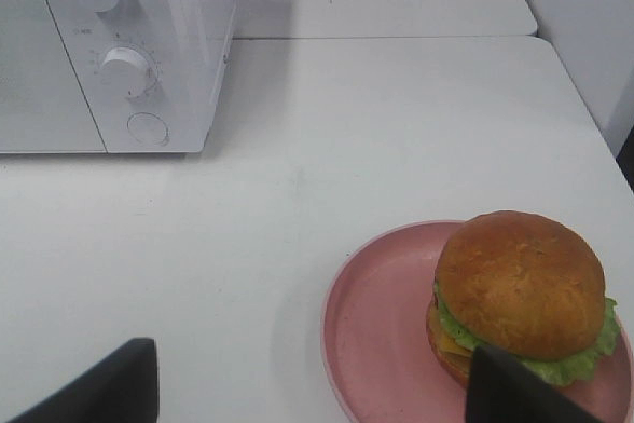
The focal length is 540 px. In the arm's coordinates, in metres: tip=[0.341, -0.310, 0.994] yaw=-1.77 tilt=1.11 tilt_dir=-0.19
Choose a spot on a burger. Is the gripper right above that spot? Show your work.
Burger: pixel (523, 292)
Spot straight below the gripper: below the picture
Error right in the picture ≈ 0.118 m
Error up in the picture ≈ 0.126 m
Picture right, in the arm's axes = (cos(yaw), sin(yaw)) = (cos(-1.77), sin(-1.77)) = (-0.198, -0.980)
Picture up, in the arm's axes = (-sin(yaw), cos(yaw)) = (0.980, -0.198)
Move = error right × picture right + error up × picture up = 0.118 × (-0.198, -0.980) + 0.126 × (0.980, -0.198) = (0.100, -0.141) m
Target = tip + move = (0.341, -0.310) + (0.100, -0.141) = (0.441, -0.451) m
Length of the move = √(0.100² + (-0.141)²) = 0.173 m
Lined up (within 0.02 m)? 0.173 ≥ 0.02, so no
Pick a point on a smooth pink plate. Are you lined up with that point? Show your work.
Smooth pink plate: pixel (377, 357)
Spot straight below the gripper: below the picture
Error right in the picture ≈ 0.044 m
Error up in the picture ≈ 0.137 m
Picture right, in the arm's axes = (cos(yaw), sin(yaw)) = (cos(-1.77), sin(-1.77)) = (-0.198, -0.980)
Picture up, in the arm's axes = (-sin(yaw), cos(yaw)) = (0.980, -0.198)
Move = error right × picture right + error up × picture up = 0.044 × (-0.198, -0.980) + 0.137 × (0.980, -0.198) = (0.126, -0.070) m
Target = tip + move = (0.341, -0.310) + (0.126, -0.070) = (0.467, -0.380) m
Length of the move = √(0.126² + (-0.070)²) = 0.144 m
Lined up (within 0.02 m)? 0.144 ≥ 0.02, so no
